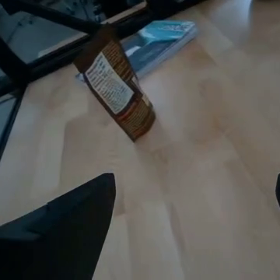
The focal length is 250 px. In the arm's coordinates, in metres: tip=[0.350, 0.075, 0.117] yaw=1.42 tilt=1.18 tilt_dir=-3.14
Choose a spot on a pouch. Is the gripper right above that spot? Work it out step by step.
Pouch: at (116, 84)
Going straight down, the gripper lands at: (242, 273)
Offset right in the picture ≈ -0.094 m
Offset up in the picture ≈ 0.187 m
Picture right, in the arm's axes = (cos(yaw), sin(yaw)) = (cos(1.42), sin(1.42)) = (0.150, 0.989)
Picture up, in the arm's axes = (-sin(yaw), cos(yaw)) = (-0.989, 0.150)
Move = offset right × picture right + offset up × picture up = -0.094 × (0.150, 0.989) + 0.187 × (-0.989, 0.150) = (-0.199, -0.065) m
Target = tip + move = (0.350, 0.075) + (-0.199, -0.065) = (0.151, 0.010) m
Length of the move = √((-0.199)² + (-0.065)²) = 0.209 m
Lined up (within 0.02 m)? 0.209 ≥ 0.02, so no
